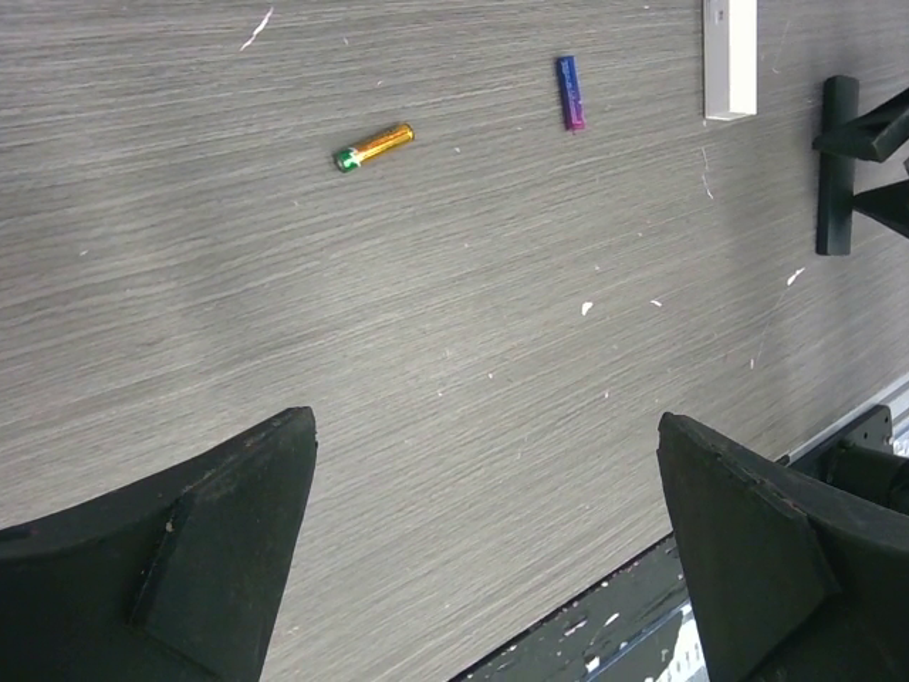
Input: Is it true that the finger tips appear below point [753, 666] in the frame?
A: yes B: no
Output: B
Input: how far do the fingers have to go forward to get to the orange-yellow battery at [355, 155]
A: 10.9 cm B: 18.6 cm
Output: B
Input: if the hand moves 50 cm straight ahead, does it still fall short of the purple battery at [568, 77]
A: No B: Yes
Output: A
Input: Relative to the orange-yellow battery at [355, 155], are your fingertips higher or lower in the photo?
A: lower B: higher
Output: A
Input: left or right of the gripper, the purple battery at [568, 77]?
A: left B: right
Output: B
